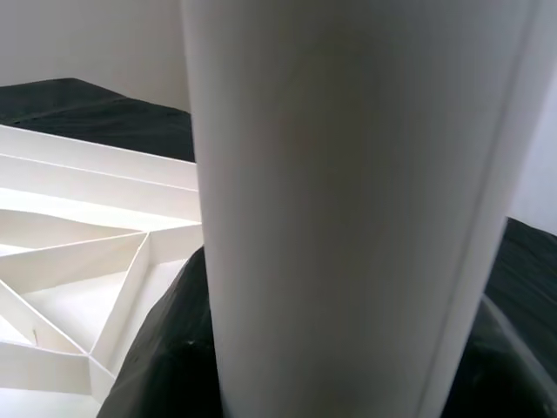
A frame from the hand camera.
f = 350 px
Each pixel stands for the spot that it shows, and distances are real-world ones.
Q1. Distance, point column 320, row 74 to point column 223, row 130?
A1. 0.7 inches

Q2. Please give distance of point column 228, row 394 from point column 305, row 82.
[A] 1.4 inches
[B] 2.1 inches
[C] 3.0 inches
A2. [B]

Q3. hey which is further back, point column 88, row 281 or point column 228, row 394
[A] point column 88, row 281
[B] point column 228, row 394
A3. [A]

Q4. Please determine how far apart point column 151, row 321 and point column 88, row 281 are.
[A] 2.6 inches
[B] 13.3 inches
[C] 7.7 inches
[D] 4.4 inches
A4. [C]

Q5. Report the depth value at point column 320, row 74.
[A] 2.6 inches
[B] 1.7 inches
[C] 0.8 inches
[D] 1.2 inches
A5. [B]

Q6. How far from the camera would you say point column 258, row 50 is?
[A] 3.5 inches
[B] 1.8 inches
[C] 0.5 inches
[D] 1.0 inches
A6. [B]

